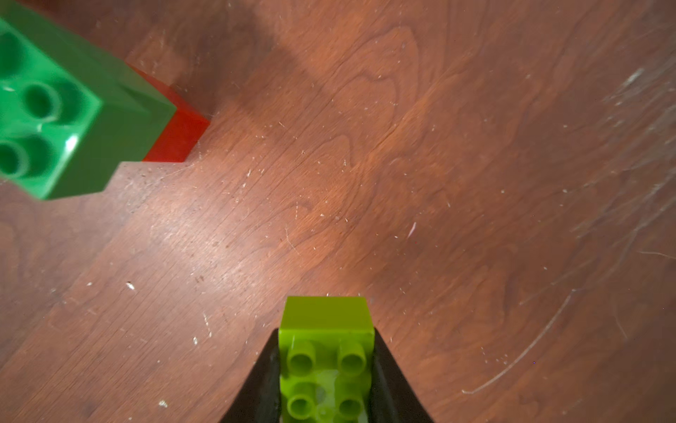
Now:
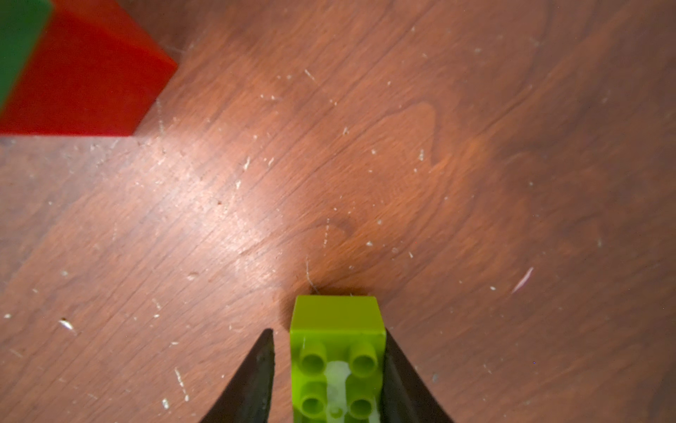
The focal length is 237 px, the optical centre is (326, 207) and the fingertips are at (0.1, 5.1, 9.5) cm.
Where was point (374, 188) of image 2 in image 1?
[321, 182]
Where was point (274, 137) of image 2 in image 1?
[264, 157]
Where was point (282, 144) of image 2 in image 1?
[268, 161]
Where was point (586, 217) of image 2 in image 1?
[438, 191]
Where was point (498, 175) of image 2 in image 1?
[387, 171]
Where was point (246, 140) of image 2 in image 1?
[248, 160]
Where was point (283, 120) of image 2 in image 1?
[269, 148]
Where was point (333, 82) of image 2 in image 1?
[294, 127]
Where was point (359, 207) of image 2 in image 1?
[314, 194]
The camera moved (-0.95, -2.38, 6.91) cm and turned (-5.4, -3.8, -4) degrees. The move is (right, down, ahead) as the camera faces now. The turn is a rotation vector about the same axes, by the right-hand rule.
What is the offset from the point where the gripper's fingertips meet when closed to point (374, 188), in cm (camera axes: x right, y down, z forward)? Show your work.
In image 1: (321, 182)
Lens distortion: small
Without the rotation = (321, 182) rotated by (5.4, 3.8, 4) degrees = (339, 159)
Disparity in x = 339 - 374 = -35 px
Pixels from centre = 339 - 326 = 13 px
Depth = (focal length × move right - pixels from centre × move ahead) / disparity = (237 × (-0.95) - 13 × 6.91) / (-35) = (-225.15 - 89.83) / (-35) = -314.98 / (-35) = 9.0 cm
Right of the camera = (x - centre x) × depth / focal length = (374 - 326) × 9.0 / 237 = 1.8 cm
Down from the camera = (y - centre y) × depth / focal length = (188 - 207) × 9.0 / 237 = -0.7 cm
From the fingertips = (right, down, depth) - fingertips = (1.8, -0.7, 9.0) - (0.1, 5.1, 9.5) = (1.7, -5.8, -0.5) cm
Between the fingers? no
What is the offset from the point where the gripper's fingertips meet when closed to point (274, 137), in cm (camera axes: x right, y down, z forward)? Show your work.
In image 1: (264, 157)
Lens distortion: small, but non-square pixels can throw off triangulation
Depth ≈ 8.5 cm
Right of the camera ≈ -1.9 cm
Down from the camera ≈ -2.3 cm
From the fingertips = (right, down, depth) - fingertips = (-1.9, -2.3, 8.5) - (0.1, 5.1, 9.5) = (-2.0, -7.4, -1.0) cm
Between the fingers? no
